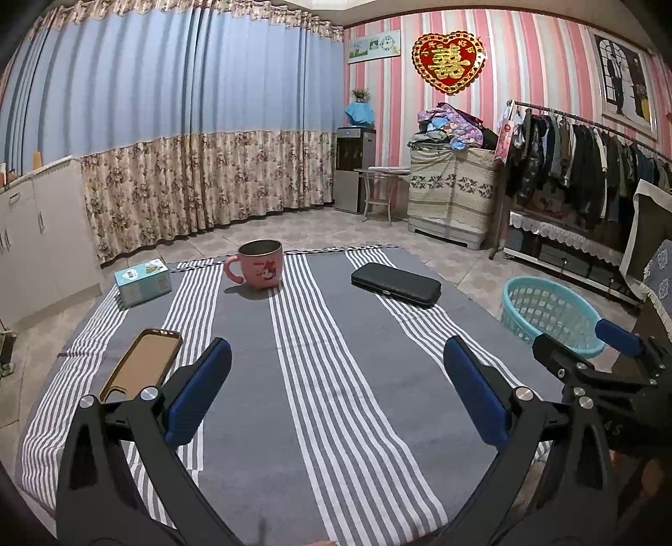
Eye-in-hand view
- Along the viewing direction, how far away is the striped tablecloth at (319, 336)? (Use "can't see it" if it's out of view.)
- Approx. 33.2 cm
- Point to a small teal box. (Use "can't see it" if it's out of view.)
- (143, 282)
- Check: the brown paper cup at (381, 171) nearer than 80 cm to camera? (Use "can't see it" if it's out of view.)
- can't see it
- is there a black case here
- Yes
